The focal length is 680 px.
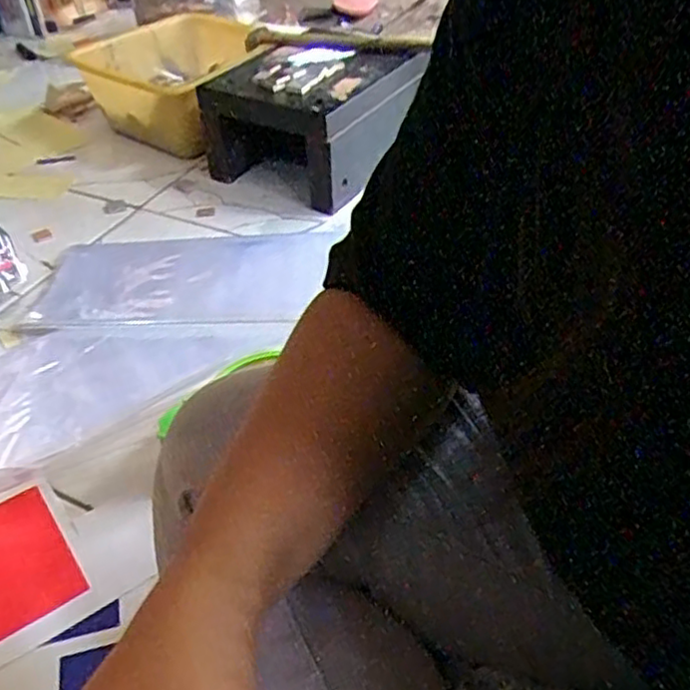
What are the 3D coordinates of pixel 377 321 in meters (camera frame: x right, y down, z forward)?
(0.017, -0.013, 0.362)

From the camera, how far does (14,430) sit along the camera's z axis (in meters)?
0.603

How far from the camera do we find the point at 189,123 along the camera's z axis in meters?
1.006

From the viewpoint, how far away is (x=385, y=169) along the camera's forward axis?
32.9cm

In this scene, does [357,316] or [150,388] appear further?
[150,388]

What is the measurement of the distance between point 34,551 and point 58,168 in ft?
2.140

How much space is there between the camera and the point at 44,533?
541 millimetres

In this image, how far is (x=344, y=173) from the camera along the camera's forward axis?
2.888 ft

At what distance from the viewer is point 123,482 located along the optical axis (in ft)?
1.938

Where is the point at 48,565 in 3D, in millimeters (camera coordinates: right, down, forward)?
(-234, 175, 536)

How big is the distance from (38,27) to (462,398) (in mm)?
1774

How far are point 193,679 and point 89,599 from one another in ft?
1.093

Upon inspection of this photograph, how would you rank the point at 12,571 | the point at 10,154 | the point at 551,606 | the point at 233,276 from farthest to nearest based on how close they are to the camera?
the point at 10,154, the point at 233,276, the point at 12,571, the point at 551,606

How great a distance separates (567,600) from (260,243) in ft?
1.937

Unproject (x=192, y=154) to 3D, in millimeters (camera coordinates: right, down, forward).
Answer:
(-235, -296, 1050)

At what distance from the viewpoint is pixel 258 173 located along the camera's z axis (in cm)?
93.7

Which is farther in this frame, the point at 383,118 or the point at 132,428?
the point at 383,118

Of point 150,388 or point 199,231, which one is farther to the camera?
point 199,231

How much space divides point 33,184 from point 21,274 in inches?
10.93

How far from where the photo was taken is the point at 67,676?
0.464 metres

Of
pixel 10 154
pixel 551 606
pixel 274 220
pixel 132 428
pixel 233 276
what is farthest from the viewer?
pixel 10 154

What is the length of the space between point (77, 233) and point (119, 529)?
46.7cm

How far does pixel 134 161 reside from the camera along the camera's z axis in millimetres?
1031
